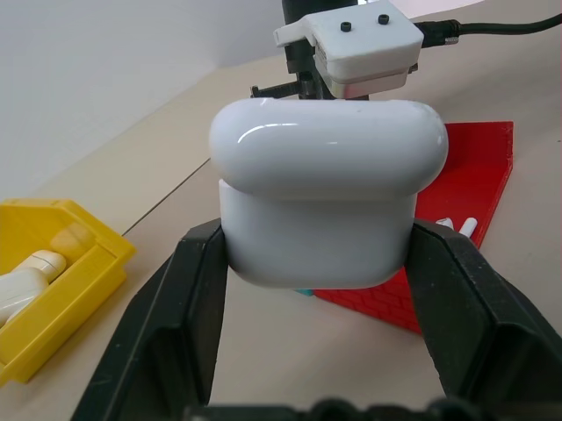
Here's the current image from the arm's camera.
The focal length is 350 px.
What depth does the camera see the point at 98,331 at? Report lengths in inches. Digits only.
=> 9.5
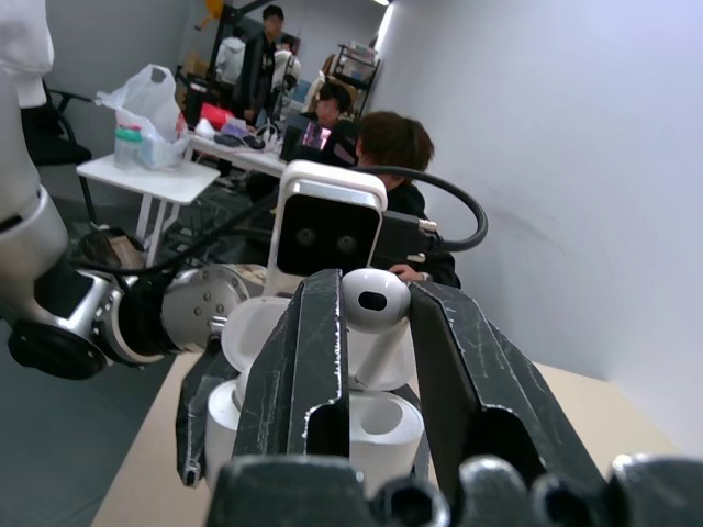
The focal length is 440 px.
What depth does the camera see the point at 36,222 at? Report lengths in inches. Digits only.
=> 10.2
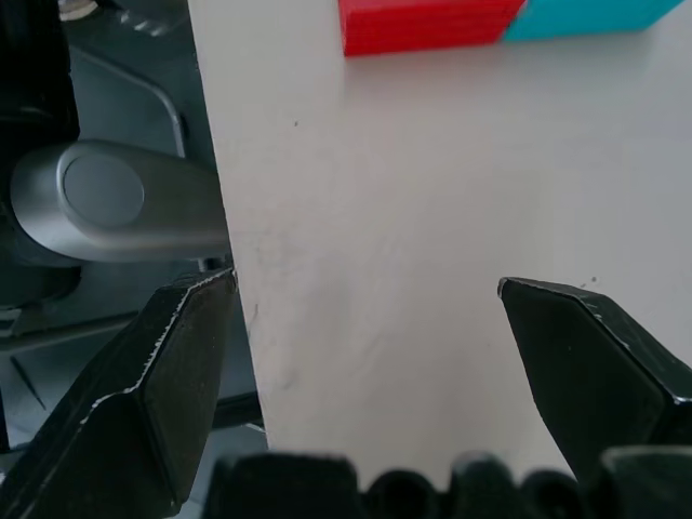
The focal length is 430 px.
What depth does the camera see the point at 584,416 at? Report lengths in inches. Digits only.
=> 2.9
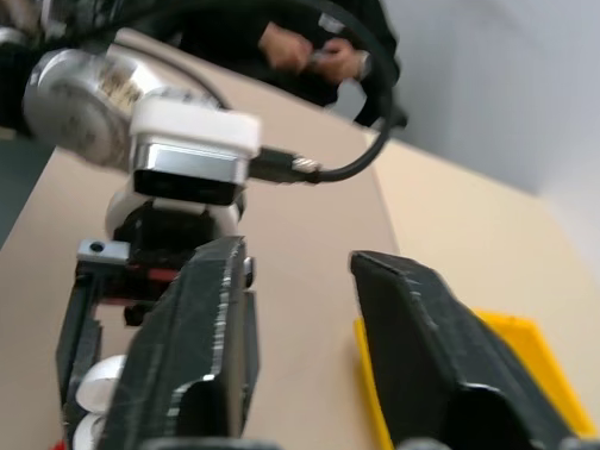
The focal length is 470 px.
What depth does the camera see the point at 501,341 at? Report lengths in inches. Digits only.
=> 2.7
